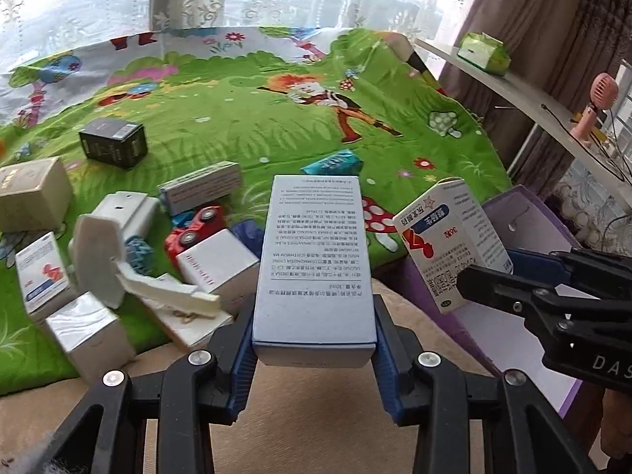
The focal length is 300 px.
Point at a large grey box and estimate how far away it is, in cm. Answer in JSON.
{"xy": [313, 317], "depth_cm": 9.7}
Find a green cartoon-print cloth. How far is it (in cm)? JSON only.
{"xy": [270, 101], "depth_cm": 44.1}
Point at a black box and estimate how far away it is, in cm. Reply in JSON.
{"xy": [113, 141], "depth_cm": 25.9}
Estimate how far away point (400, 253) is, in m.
0.275
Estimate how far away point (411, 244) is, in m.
0.165
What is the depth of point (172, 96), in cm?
41.5
